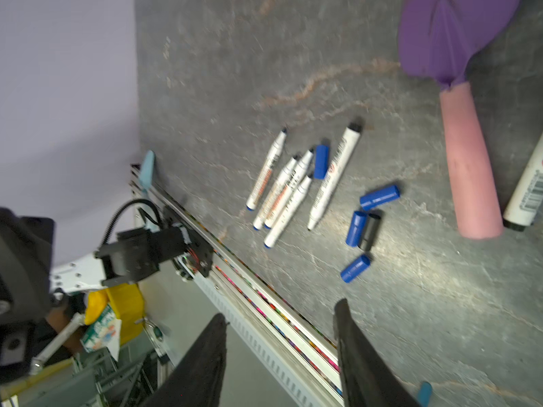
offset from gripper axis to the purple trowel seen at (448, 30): Right by 4 inches; up by 4 inches
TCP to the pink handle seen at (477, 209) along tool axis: 3 inches
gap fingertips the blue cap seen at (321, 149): 7 inches
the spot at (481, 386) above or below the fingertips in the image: Below
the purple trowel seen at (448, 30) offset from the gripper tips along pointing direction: 5 inches
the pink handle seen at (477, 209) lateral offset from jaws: Right by 5 inches
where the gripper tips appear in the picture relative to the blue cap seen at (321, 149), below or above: Below
